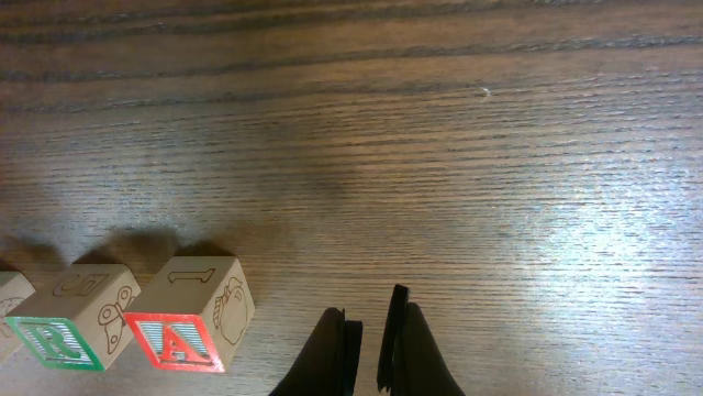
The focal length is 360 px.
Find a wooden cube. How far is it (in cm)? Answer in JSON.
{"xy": [189, 314], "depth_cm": 11.6}
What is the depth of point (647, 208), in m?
0.108
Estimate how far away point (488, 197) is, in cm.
11.3
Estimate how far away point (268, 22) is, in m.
0.098
